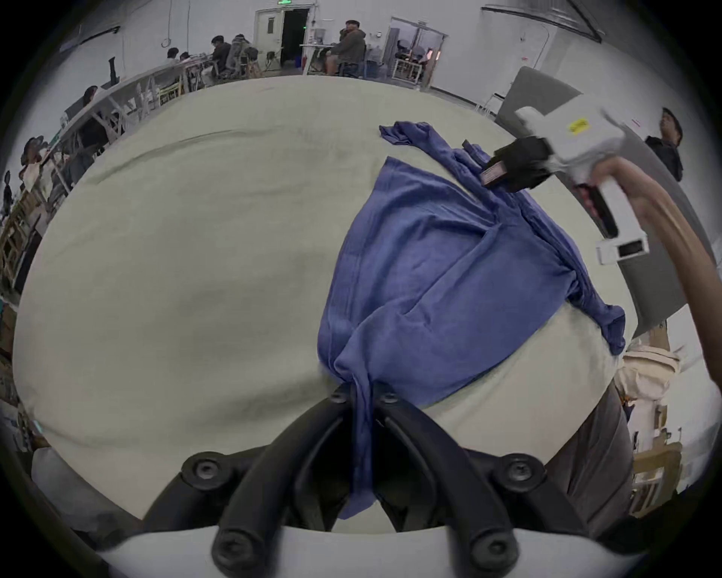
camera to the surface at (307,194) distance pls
It's 22.1 cm away.
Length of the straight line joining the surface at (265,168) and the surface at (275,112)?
26.3 cm
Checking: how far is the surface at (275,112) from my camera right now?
The surface at (275,112) sits about 33.9 cm away.
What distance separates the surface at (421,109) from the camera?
53.2 cm or so.
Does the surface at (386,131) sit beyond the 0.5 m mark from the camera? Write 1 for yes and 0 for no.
0
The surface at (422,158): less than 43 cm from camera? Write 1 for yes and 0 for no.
1
